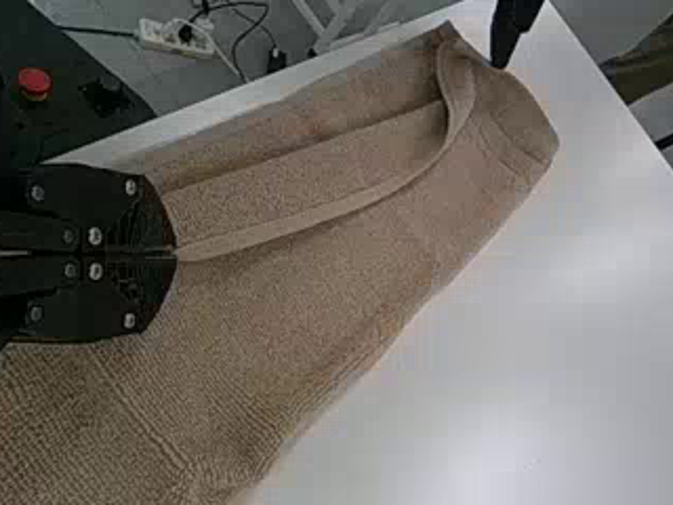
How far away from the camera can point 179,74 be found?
1.23m

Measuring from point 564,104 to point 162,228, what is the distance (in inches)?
20.19

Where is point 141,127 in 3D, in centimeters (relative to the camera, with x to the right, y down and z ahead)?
(-11.0, -7.1, 25.5)

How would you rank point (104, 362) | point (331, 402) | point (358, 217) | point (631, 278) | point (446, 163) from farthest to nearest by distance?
point (631, 278), point (446, 163), point (358, 217), point (331, 402), point (104, 362)

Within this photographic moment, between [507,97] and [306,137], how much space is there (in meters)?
0.22

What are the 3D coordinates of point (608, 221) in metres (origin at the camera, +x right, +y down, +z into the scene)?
(0.297, -0.033, 0.501)

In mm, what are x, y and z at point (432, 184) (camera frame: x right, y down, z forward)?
(72, -51, 344)

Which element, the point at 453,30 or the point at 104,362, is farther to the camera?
the point at 453,30

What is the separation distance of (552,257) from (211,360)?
1.089 feet

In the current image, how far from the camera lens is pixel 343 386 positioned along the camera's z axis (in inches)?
9.80

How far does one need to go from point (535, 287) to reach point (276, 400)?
0.26 m

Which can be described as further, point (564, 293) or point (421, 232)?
point (564, 293)

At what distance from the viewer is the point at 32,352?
18.4 cm

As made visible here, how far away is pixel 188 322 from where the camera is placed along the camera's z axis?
222 millimetres

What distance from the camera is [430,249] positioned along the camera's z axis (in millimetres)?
314

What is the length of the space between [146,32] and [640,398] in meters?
1.30

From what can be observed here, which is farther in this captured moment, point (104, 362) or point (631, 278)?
point (631, 278)

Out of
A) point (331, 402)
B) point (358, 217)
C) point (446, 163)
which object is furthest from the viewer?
point (446, 163)

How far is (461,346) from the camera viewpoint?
0.32 metres

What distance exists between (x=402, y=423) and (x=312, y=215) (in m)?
0.14

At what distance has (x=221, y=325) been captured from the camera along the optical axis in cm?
23.0

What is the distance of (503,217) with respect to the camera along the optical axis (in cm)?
37.3

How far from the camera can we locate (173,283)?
0.22 m
